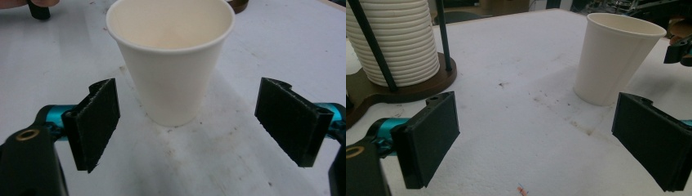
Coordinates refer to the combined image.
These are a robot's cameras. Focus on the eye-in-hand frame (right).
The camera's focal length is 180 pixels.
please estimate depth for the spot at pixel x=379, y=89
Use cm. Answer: 18.0 cm.
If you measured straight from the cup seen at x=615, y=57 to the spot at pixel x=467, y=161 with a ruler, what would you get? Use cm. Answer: 16.6 cm.
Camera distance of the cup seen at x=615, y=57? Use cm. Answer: 17.3 cm.
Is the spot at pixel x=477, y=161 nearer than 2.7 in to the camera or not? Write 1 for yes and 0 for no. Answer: 0
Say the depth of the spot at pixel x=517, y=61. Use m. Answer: 0.287 m.
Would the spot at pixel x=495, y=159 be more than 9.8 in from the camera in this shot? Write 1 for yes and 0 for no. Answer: 0
